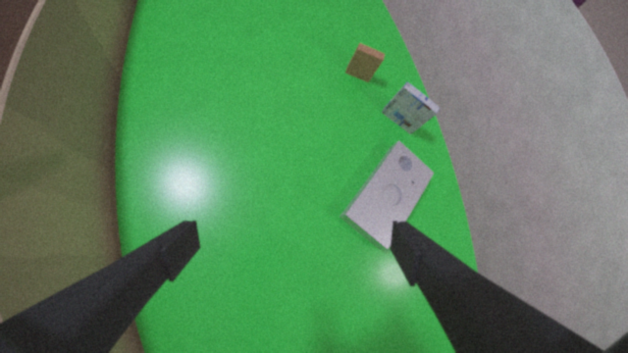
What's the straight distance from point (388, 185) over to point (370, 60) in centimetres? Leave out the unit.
24.3
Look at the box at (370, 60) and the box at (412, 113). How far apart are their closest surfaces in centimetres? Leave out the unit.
6.4
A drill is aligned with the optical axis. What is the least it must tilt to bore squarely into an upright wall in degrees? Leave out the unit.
71
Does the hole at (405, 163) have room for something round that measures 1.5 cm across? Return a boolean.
True
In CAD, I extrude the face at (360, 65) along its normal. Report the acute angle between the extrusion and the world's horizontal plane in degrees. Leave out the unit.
0
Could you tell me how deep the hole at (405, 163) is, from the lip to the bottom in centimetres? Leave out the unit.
1.8
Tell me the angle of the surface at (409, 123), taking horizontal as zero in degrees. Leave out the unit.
90
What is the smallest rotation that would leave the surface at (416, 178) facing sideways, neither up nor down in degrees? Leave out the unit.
89
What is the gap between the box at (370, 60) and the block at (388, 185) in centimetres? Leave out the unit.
14.9
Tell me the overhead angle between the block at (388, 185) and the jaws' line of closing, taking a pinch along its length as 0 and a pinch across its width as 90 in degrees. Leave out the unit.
51
